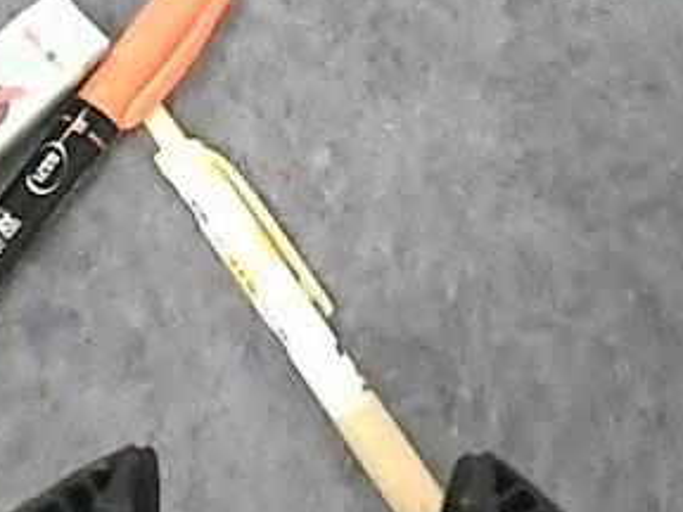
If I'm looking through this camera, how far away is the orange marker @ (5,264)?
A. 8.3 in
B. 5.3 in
A
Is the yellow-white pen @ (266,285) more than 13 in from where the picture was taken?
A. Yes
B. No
B
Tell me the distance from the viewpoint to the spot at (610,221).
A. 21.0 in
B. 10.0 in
B
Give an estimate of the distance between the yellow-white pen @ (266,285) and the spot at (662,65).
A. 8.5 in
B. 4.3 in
B
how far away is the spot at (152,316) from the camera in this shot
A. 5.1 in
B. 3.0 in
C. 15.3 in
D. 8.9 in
D
